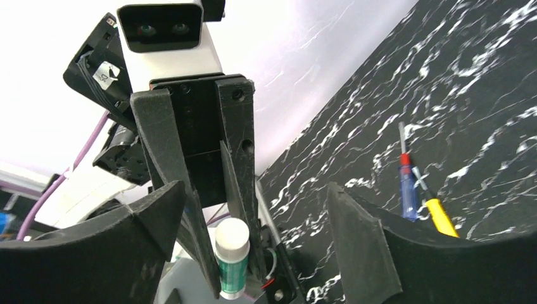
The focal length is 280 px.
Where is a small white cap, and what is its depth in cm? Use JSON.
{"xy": [232, 234], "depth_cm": 14.2}
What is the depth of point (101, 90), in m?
0.221
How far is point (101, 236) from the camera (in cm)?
7.6
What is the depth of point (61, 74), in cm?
57.3
